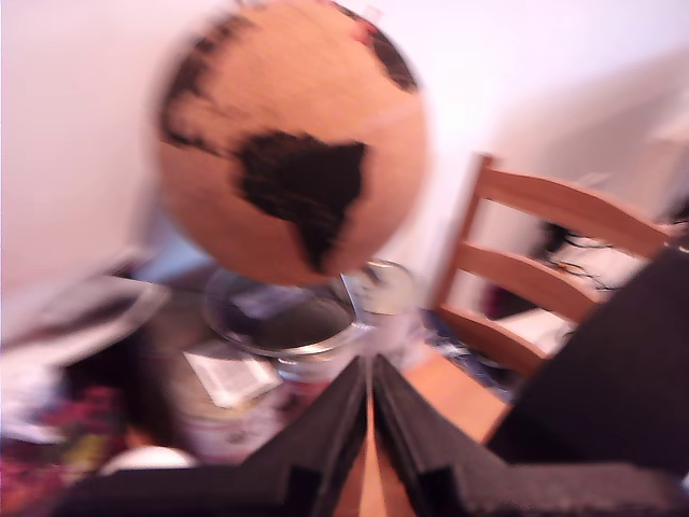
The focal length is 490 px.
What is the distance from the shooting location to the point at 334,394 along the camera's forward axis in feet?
0.348

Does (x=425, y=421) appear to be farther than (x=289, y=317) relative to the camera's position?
No

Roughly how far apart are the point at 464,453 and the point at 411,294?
597mm

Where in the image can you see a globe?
[292,140]

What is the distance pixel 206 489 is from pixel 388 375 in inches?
2.61

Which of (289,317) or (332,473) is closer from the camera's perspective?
(332,473)

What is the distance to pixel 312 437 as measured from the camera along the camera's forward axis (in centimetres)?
8.8

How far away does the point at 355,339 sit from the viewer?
60.0 cm

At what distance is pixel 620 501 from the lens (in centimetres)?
5.1

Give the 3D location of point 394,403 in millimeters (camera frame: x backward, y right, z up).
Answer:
(-101, 10, -30)

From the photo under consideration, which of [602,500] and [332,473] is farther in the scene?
[332,473]

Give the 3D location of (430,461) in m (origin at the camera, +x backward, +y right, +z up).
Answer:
(-0.079, 0.013, -0.033)

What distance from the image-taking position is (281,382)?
556 millimetres

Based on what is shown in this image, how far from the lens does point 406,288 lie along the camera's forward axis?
2.251 feet

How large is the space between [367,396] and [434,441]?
0.032 metres

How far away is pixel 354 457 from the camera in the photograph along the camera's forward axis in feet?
0.343

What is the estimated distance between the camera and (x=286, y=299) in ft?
2.179

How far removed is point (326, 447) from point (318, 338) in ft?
1.699
